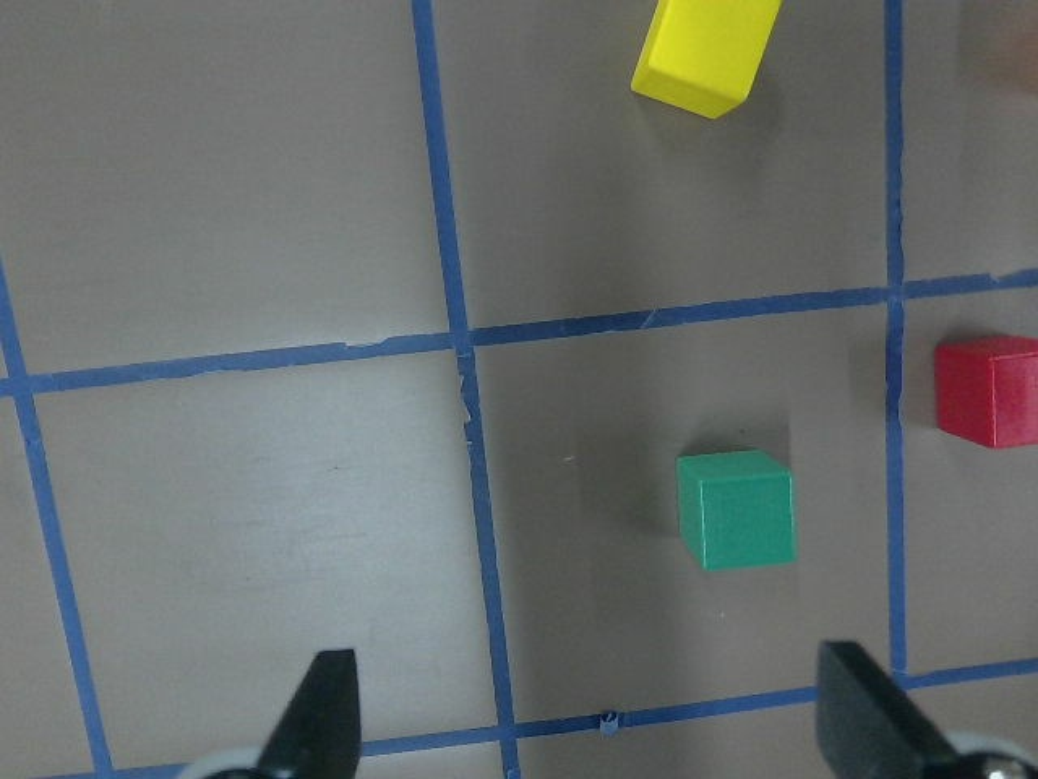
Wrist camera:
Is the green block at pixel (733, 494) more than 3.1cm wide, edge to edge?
Yes.

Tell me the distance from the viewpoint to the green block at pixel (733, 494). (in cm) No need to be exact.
38

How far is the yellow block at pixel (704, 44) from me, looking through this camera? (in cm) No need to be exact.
34

